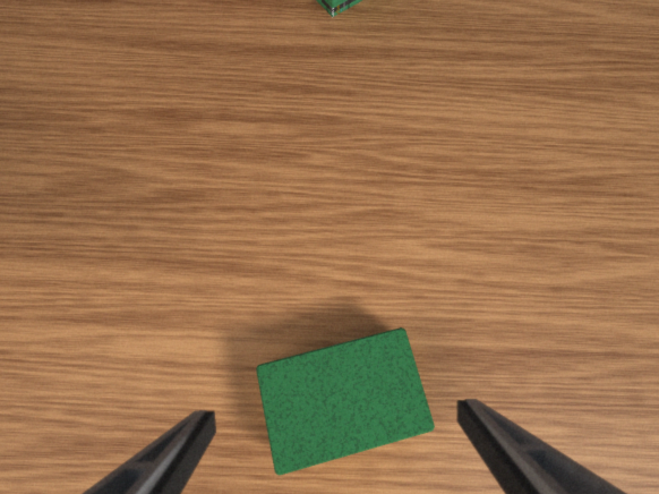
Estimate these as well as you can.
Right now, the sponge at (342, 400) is 9.5 cm from the gripper tips.
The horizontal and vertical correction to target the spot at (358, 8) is 2.4 cm right and 25.5 cm up.
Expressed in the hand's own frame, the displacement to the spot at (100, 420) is 14.7 cm left, 6.5 cm down and 10.9 cm forward.
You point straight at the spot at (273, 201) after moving 4.5 cm left and 7.6 cm up.
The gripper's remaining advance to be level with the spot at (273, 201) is 16.5 cm.
